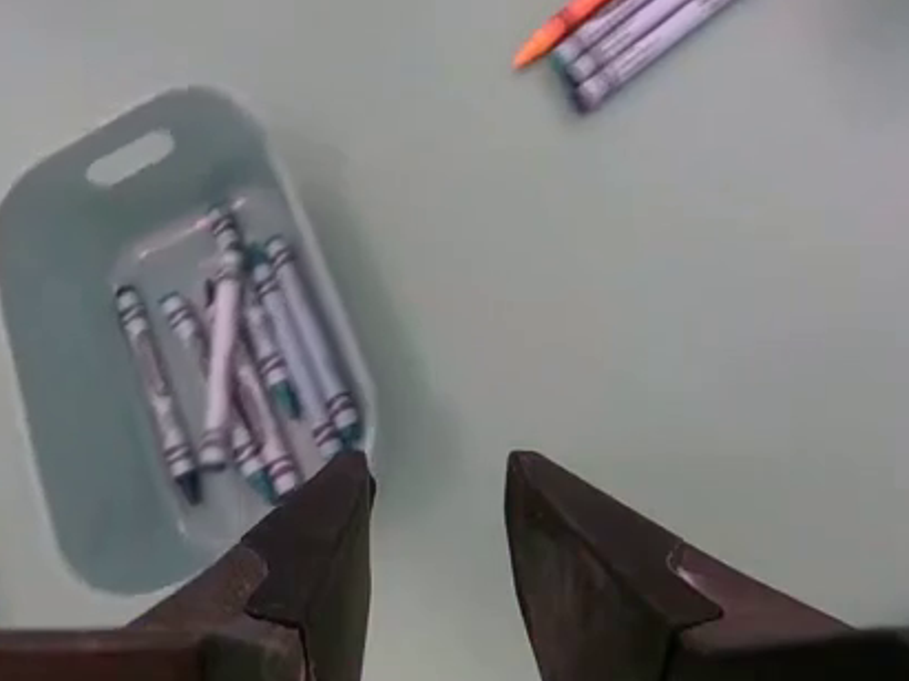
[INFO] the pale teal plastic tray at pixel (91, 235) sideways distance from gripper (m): left 0.12
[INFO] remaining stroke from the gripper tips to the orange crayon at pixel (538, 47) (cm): 20
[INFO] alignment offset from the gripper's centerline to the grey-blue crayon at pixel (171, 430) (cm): left 8, down 6
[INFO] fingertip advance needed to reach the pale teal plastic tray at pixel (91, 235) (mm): 173
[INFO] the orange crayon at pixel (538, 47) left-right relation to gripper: right
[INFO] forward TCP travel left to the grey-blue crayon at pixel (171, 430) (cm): 14
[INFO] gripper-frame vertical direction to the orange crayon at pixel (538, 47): up
